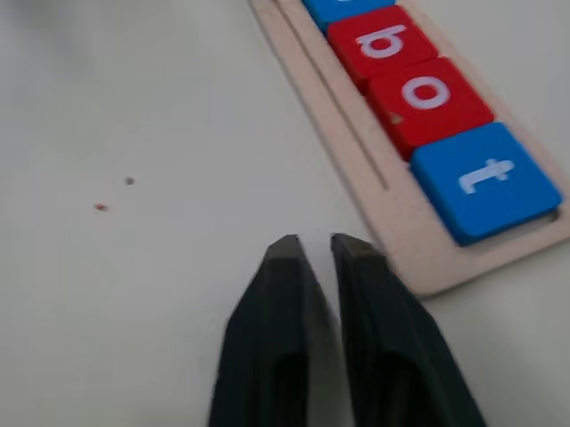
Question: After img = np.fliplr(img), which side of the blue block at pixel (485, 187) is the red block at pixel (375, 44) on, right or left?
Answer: right

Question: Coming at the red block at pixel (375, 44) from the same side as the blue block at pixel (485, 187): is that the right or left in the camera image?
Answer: right

